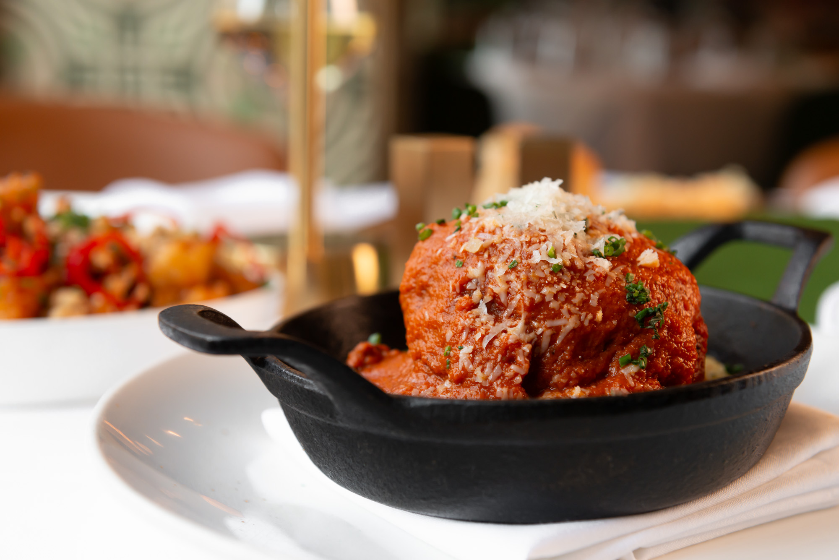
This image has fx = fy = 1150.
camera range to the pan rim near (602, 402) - 30.2 cm
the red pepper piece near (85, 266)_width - 2.9 cm
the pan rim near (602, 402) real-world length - 13.8 cm
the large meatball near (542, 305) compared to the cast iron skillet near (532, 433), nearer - the cast iron skillet
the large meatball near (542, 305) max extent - 11.1 cm
